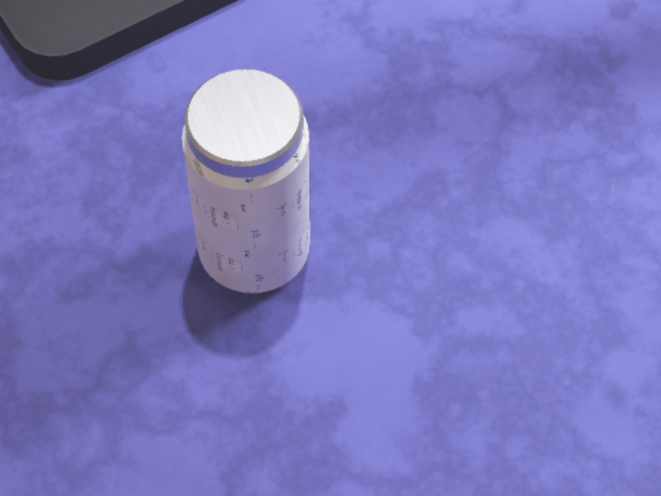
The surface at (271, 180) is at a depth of 72.4 cm.
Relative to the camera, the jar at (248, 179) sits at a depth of 72.1 cm.
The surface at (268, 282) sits 81.4 cm from the camera.
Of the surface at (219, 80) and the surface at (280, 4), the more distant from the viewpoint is the surface at (280, 4).
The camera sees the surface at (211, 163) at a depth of 71.4 cm.
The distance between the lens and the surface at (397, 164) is 87.6 cm.
